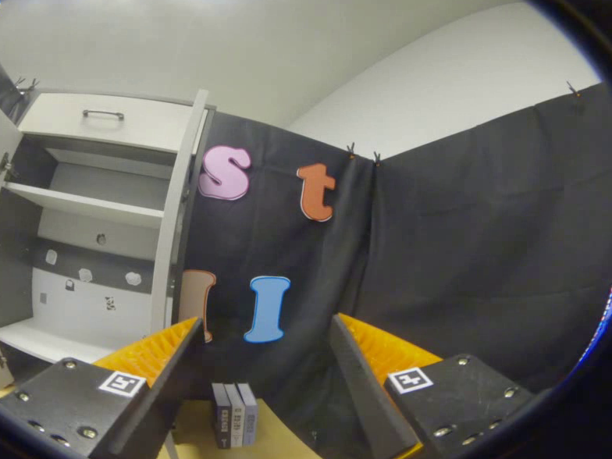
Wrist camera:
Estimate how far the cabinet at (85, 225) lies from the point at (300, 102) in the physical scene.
2495 mm
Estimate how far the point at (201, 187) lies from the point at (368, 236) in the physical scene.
736 mm
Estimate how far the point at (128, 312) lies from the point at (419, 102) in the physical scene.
1837 mm
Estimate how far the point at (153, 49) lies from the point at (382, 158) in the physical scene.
2118 mm
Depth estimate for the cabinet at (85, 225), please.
565 mm
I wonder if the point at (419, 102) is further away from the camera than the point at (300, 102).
no
